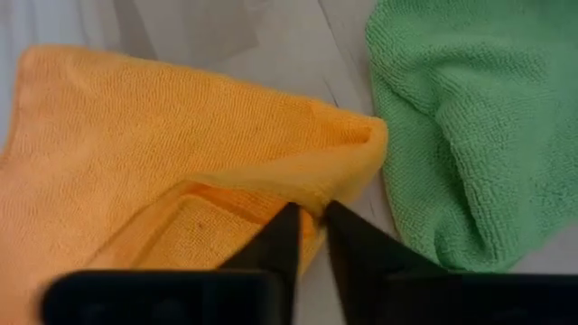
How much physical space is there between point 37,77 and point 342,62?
19.4cm

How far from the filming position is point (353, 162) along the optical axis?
0.443ft

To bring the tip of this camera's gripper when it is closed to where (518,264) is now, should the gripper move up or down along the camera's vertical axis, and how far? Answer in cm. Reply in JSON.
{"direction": "down", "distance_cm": 3.3}

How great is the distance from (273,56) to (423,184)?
0.120 metres

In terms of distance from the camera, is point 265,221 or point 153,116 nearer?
point 265,221

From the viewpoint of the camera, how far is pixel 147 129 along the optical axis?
0.582ft

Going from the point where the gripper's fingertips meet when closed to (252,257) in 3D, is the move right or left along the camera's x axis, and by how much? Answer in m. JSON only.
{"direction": "left", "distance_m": 0.019}

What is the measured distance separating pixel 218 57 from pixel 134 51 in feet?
0.209

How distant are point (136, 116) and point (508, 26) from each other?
0.213 m

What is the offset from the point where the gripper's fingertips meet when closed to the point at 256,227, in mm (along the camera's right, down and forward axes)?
(-28, 14, 46)

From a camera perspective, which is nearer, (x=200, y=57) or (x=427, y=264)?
(x=427, y=264)

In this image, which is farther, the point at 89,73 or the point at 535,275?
the point at 89,73

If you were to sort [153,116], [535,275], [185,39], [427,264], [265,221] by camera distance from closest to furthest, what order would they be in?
[535,275] < [427,264] < [265,221] < [153,116] < [185,39]

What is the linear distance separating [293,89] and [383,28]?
0.201 feet

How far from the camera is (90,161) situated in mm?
178

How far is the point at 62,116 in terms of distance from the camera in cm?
18.3

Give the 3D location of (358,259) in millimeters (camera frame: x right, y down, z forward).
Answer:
(16, 23, 71)

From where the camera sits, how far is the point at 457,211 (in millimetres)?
142

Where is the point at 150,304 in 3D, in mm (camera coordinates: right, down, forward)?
(-17, 17, 35)

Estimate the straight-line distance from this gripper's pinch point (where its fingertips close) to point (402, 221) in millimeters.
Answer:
63

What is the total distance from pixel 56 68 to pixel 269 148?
14.7 centimetres

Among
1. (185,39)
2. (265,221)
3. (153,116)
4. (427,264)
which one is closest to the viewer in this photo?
(427,264)

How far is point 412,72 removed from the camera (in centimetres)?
15.8

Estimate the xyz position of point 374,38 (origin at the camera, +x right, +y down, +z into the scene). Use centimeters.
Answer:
(4.7, -7.2, 16.4)

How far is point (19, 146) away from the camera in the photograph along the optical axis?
0.184m

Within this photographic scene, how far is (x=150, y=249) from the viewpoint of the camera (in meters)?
0.162

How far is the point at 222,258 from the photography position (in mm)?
157
